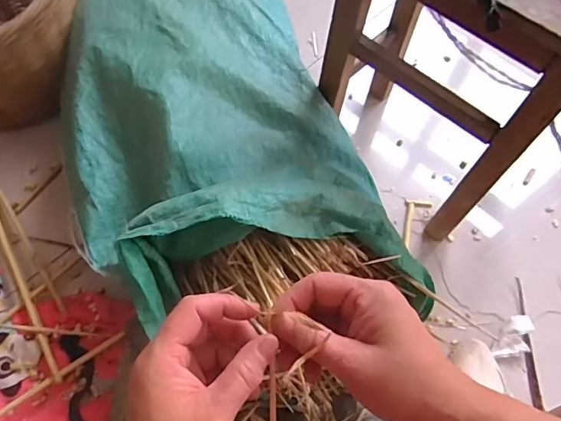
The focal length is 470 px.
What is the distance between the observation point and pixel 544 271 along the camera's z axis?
87.0 centimetres

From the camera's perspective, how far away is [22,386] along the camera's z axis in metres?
0.684

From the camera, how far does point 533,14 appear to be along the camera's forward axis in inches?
19.54

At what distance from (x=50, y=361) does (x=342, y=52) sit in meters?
0.639

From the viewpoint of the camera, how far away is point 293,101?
76.3cm

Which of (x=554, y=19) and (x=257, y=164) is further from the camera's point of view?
(x=257, y=164)

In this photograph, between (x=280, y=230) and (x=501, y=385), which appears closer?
(x=280, y=230)

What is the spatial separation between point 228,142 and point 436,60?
2.119ft

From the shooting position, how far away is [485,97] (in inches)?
46.23

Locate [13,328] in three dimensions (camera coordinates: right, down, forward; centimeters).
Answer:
(-41.7, 18.5, 71.3)

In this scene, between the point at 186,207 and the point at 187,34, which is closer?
the point at 186,207

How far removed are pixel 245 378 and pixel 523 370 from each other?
0.685 meters

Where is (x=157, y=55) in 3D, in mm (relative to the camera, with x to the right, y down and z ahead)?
(-190, -236, 730)

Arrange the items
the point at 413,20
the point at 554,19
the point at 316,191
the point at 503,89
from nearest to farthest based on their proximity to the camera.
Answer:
1. the point at 554,19
2. the point at 316,191
3. the point at 413,20
4. the point at 503,89

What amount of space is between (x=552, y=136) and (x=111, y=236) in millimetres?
902

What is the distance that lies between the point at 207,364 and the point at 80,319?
1.741ft

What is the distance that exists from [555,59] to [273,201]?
34.0 centimetres

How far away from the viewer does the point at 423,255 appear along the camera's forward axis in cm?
87.0

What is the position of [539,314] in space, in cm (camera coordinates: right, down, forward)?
(46.3, 18.7, 83.3)

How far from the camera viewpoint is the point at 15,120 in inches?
35.87

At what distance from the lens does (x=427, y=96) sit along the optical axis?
691 millimetres

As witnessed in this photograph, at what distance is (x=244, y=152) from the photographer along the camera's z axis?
664 mm

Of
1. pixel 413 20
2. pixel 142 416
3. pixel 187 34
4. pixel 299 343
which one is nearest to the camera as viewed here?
pixel 142 416
